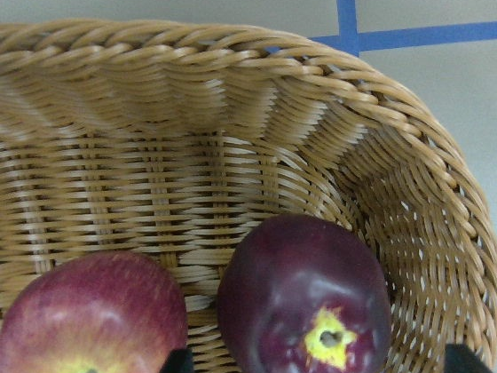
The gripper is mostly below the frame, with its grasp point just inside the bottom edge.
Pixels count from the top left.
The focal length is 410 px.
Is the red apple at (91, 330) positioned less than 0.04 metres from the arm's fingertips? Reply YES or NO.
NO
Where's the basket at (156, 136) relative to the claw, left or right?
left
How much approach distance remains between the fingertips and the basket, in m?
~0.069 metres
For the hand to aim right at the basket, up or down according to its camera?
up
